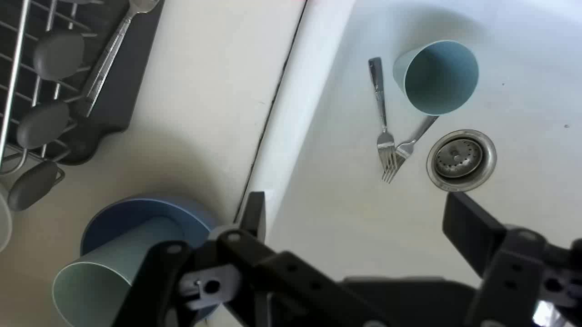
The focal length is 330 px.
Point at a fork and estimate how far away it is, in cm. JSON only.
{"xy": [384, 143], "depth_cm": 56.3}
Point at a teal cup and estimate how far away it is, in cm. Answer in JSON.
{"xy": [435, 71], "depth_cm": 52.4}
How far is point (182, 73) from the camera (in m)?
0.368
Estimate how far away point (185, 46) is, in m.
0.358
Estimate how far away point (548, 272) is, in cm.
11.1
